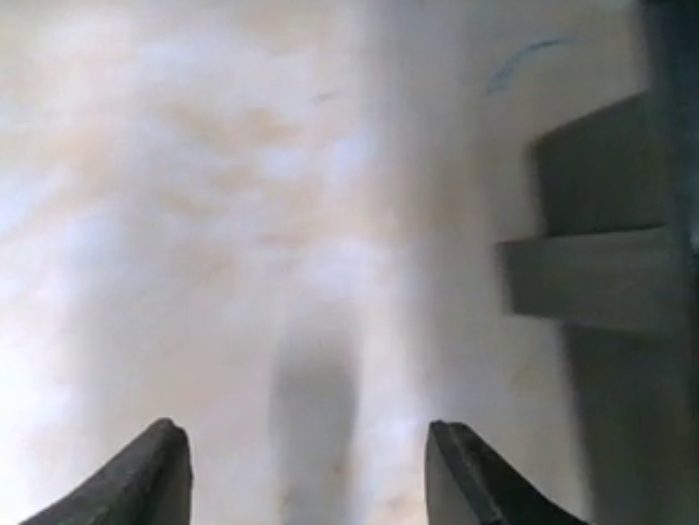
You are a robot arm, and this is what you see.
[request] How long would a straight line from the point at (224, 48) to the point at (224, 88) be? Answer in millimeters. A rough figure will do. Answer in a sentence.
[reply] That's roughly 7 mm.
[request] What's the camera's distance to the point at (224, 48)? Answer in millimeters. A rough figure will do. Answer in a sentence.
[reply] The depth is 182 mm.
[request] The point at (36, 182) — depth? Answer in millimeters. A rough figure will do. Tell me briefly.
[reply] Approximately 176 mm.
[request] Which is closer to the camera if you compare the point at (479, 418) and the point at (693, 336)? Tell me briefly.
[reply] The point at (693, 336), I think.
